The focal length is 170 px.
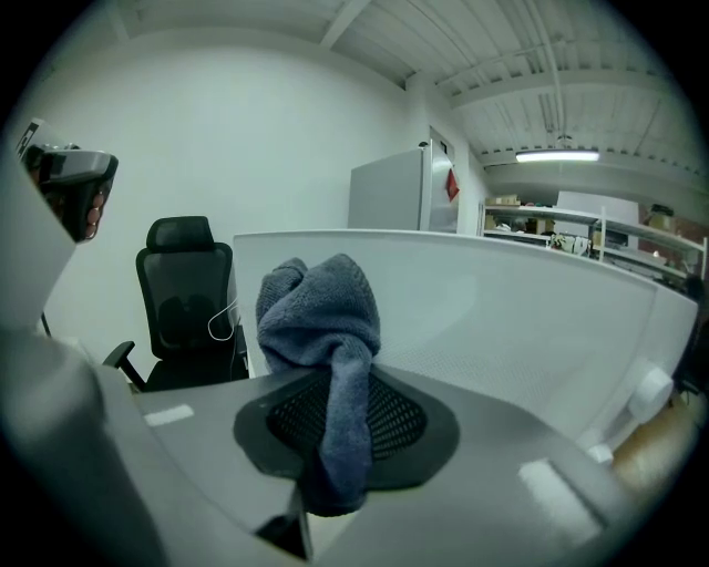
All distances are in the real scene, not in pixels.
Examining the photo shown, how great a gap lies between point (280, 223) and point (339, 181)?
1.668 feet

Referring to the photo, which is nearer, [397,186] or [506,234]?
[397,186]

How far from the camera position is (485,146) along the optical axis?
6.404 feet

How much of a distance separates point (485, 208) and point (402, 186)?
2.67 meters

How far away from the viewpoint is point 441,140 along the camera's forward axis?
1.22 m

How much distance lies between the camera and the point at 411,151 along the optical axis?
26.65 inches

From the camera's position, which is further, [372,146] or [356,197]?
[372,146]

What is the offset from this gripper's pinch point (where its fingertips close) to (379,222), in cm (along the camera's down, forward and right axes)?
(-37.8, 77.8, 14.9)

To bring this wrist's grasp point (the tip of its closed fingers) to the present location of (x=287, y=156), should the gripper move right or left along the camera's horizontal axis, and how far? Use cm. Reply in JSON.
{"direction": "left", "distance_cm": 40.1}

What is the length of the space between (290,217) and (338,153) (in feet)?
1.92

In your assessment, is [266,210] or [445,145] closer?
[266,210]

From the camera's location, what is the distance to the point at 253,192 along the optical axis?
814 mm

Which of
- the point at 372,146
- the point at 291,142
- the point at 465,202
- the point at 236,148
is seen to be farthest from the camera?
the point at 465,202

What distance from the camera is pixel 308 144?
89.5cm

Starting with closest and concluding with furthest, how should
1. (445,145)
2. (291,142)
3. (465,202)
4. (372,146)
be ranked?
(291,142) → (372,146) → (445,145) → (465,202)

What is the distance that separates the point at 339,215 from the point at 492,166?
3548 mm

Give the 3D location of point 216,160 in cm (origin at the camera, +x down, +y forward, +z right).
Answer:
(-67.7, 65.1, -76.4)

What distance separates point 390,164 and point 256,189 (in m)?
0.77

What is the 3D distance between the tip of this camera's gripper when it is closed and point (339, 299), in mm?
43

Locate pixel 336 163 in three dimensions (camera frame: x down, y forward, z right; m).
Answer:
(-0.825, 1.027, -0.121)

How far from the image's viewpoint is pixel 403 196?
754 millimetres

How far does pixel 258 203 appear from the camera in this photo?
84.6 cm

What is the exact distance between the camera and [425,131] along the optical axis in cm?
112.3

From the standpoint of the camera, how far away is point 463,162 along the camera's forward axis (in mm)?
1515

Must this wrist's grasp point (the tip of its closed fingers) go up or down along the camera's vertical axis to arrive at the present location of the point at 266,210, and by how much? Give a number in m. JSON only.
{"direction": "up", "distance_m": 0.468}

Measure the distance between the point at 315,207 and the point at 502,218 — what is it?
3352 millimetres

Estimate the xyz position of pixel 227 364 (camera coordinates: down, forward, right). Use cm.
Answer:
(42.8, 68.2, -64.1)
